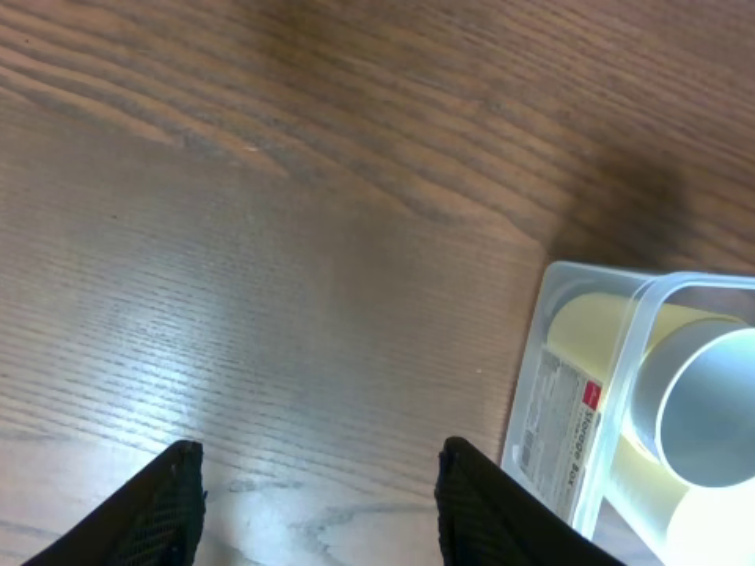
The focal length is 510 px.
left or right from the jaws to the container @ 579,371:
Right.
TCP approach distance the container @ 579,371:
14 cm.
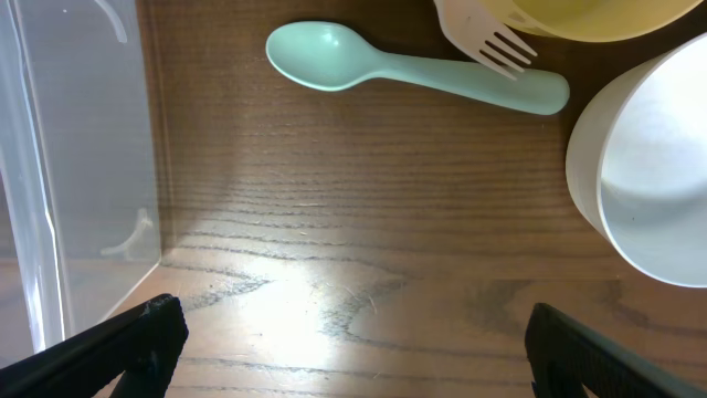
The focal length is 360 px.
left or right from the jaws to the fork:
Right.
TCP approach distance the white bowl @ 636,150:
12 cm.
